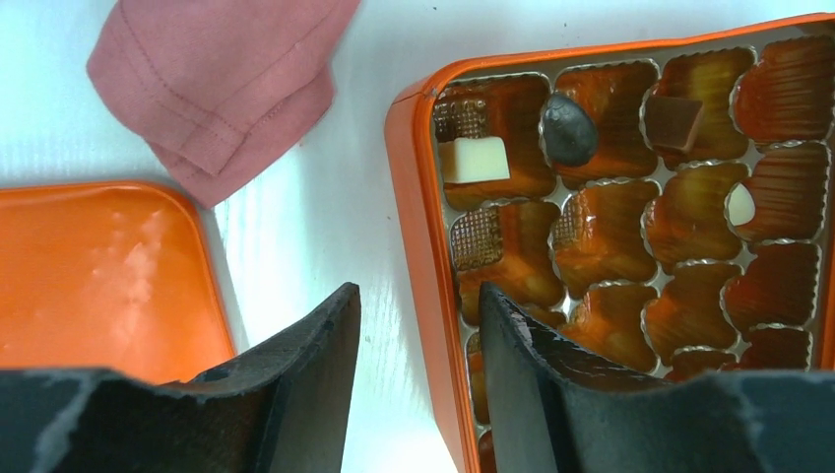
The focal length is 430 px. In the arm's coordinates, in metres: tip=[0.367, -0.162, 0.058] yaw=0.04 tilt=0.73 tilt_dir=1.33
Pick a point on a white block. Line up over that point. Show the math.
White block: pixel (474, 157)
Spot straight below the gripper: (395, 261)
Error right in the image ~ 0.021 m
Error up in the image ~ 0.046 m
Image right, in the arm's axes = (cos(yaw), sin(yaw)) = (cos(0.04), sin(0.04)) = (0.999, 0.040)
Image up, in the arm's axes = (-sin(yaw), cos(yaw)) = (-0.040, 0.999)
Move = error right * image right + error up * image up = 0.021 * (0.999, 0.040) + 0.046 * (-0.040, 0.999) = (0.019, 0.047) m
Target = tip + move = (0.367, -0.162) + (0.019, 0.047) = (0.386, -0.115) m
Length of the move = sqrt(0.019**2 + 0.047**2) = 0.051 m
Lined up to begin with (within 0.02 m)? 0.051 >= 0.02, so no
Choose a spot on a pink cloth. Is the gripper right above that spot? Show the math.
Pink cloth: pixel (210, 71)
Spot straight below the gripper: (395, 261)
Error right in the image ~ -0.064 m
Error up in the image ~ 0.073 m
Image right, in the arm's axes = (cos(yaw), sin(yaw)) = (cos(0.04), sin(0.04)) = (0.999, 0.040)
Image up, in the arm's axes = (-sin(yaw), cos(yaw)) = (-0.040, 0.999)
Move = error right * image right + error up * image up = -0.064 * (0.999, 0.040) + 0.073 * (-0.040, 0.999) = (-0.067, 0.070) m
Target = tip + move = (0.367, -0.162) + (-0.067, 0.070) = (0.300, -0.092) m
Length of the move = sqrt((-0.067)**2 + 0.070**2) = 0.097 m
Lined up (within 0.02 m)? 0.097 >= 0.02, so no
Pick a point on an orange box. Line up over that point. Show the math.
Orange box: pixel (755, 69)
Spot straight below the gripper: (395, 261)
Error right in the image ~ 0.143 m
Error up in the image ~ 0.081 m
Image right, in the arm's axes = (cos(yaw), sin(yaw)) = (cos(0.04), sin(0.04)) = (0.999, 0.040)
Image up, in the arm's axes = (-sin(yaw), cos(yaw)) = (-0.040, 0.999)
Move = error right * image right + error up * image up = 0.143 * (0.999, 0.040) + 0.081 * (-0.040, 0.999) = (0.140, 0.087) m
Target = tip + move = (0.367, -0.162) + (0.140, 0.087) = (0.507, -0.075) m
Length of the move = sqrt(0.140**2 + 0.087**2) = 0.165 m
Lined up to begin with (within 0.02 m)? 0.165 >= 0.02, so no
